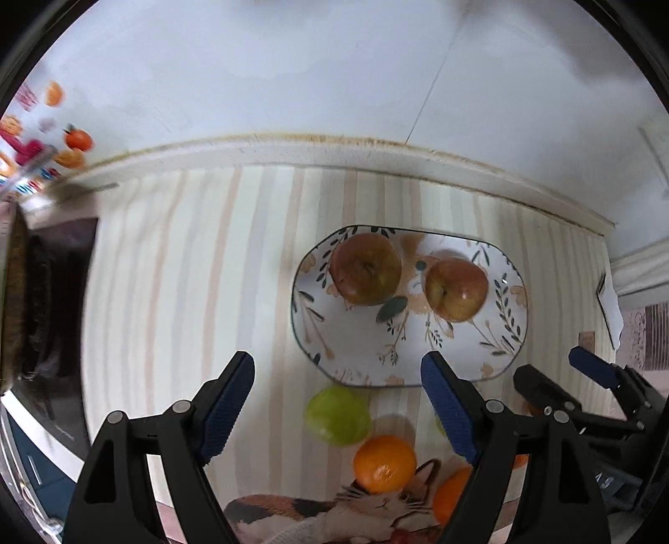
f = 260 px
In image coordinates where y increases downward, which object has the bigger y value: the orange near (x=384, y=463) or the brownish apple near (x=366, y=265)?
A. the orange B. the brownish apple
A.
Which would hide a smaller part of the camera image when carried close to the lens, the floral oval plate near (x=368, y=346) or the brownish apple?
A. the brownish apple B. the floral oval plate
A.
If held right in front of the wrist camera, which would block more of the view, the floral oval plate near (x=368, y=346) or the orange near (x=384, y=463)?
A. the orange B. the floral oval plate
B.
